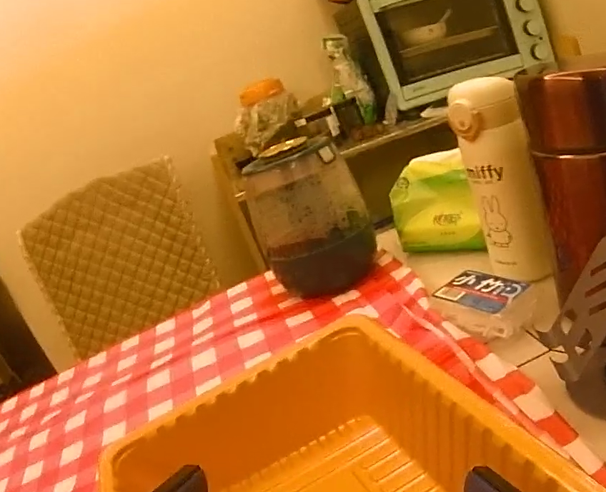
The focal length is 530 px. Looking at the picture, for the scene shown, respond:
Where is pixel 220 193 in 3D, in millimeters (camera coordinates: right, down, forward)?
(-227, -147, 1465)

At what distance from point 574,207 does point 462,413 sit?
181mm

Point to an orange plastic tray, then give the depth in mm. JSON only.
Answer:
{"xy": [138, 449], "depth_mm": 336}

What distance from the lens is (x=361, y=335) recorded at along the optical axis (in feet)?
1.189

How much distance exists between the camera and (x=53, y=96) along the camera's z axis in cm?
134.0

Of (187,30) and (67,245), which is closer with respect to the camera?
(67,245)

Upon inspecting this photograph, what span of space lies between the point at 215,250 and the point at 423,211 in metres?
0.967

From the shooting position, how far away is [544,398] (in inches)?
12.38

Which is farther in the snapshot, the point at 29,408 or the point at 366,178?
the point at 366,178

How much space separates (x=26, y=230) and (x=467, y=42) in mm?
1150

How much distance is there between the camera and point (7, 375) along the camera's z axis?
9.829 feet

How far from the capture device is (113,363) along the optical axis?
654mm

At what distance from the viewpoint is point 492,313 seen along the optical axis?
384 mm

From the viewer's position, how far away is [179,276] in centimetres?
127.7

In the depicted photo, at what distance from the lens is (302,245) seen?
1.852 feet

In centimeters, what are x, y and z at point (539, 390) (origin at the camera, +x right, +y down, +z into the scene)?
(15.8, 9.2, 32.2)

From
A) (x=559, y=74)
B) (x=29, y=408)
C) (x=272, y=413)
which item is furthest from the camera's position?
(x=29, y=408)

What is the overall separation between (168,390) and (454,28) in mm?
1075
